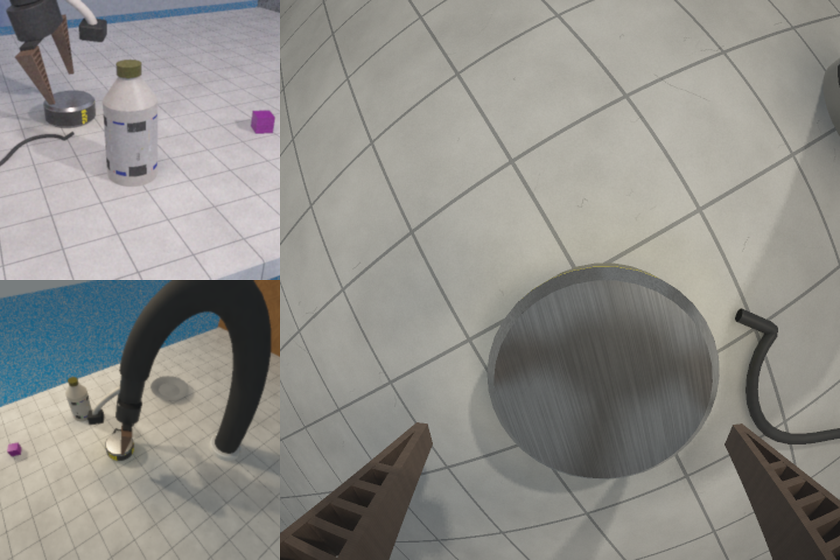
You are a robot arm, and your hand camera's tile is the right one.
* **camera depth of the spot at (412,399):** 15.5 cm.
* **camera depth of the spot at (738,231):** 12.5 cm.
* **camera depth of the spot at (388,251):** 14.8 cm.
